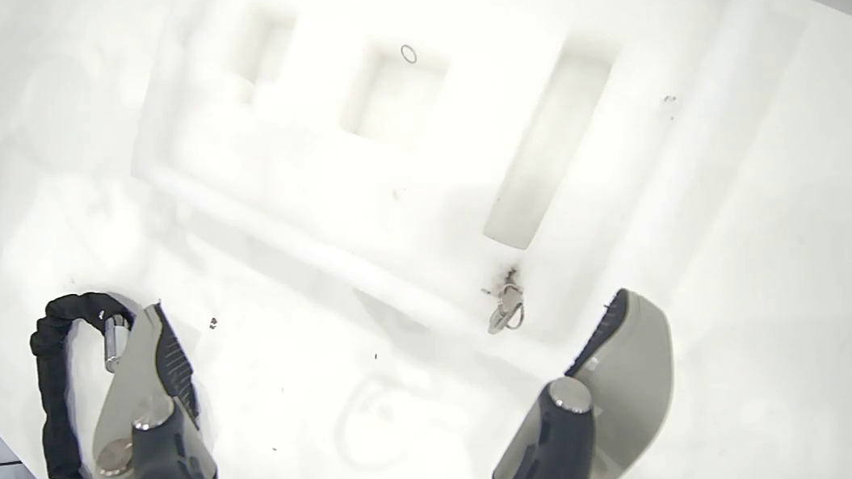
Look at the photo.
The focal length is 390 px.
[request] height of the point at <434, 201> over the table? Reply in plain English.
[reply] It's 3.1 centimeters up.
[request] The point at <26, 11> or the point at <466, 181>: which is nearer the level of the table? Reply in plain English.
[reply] It's the point at <26, 11>.
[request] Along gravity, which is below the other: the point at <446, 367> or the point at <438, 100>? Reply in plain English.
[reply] It's the point at <446, 367>.
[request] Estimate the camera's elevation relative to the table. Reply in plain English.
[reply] The camera is at 22.8 centimeters.
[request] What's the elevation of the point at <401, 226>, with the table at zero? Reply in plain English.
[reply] It's 3.3 centimeters up.
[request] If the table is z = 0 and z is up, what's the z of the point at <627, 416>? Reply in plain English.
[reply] Its height is 13.6 centimeters.
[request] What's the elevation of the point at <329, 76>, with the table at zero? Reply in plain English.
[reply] Its height is 2.9 centimeters.
